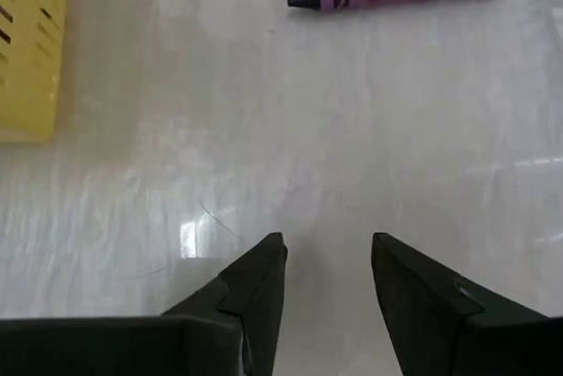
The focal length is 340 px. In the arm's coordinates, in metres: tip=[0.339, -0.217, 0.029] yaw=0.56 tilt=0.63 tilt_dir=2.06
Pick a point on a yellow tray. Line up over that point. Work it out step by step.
Yellow tray: at (13, 29)
Where the gripper would land: (320, 256)
Offset right in the picture ~ -0.098 m
Offset up in the picture ~ 0.065 m
Picture right, in the arm's axes = (cos(yaw), sin(yaw)) = (cos(0.56), sin(0.56)) = (0.847, 0.531)
Picture up, in the arm's axes = (-sin(yaw), cos(yaw)) = (-0.531, 0.847)
Move = offset right * picture right + offset up * picture up = -0.098 * (0.847, 0.531) + 0.065 * (-0.531, 0.847) = (-0.118, 0.003) m
Goal = tip + move = (0.339, -0.217) + (-0.118, 0.003) = (0.221, -0.214) m
Length of the move = sqrt((-0.118)**2 + 0.003**2) = 0.118 m
Lined up before the move (within 0.02 m)? 0.118 >= 0.02, so no
